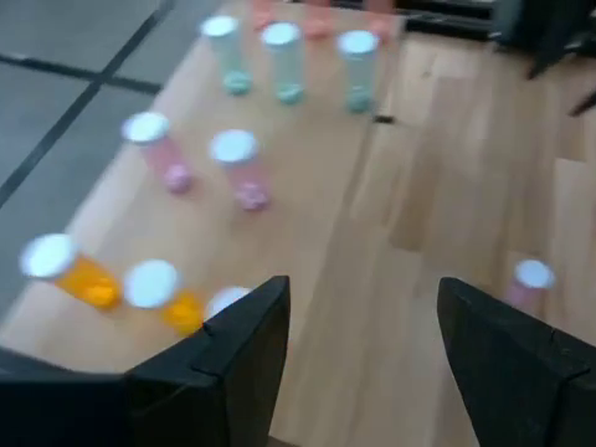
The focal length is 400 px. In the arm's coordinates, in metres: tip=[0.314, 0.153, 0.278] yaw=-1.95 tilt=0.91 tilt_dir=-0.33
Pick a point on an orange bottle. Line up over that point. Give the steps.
Orange bottle: pixel (55, 262)
Spot straight below the gripper: (371, 420)
Error right in the image ~ -0.167 m
Error up in the image ~ 0.055 m
Image right, in the arm's axes = (cos(yaw), sin(yaw)) = (cos(-1.95), sin(-1.95)) = (-0.370, -0.929)
Image up, in the arm's axes = (-sin(yaw), cos(yaw)) = (0.929, -0.370)
Move = error right * image right + error up * image up = -0.167 * (-0.370, -0.929) + 0.055 * (0.929, -0.370) = (0.113, 0.135) m
Target = tip + move = (0.314, 0.153) + (0.113, 0.135) = (0.427, 0.288) m
Distance to move = sqrt(0.113**2 + 0.135**2) = 0.176 m
Already lined up (within 0.02 m)? 0.176 >= 0.02, so no
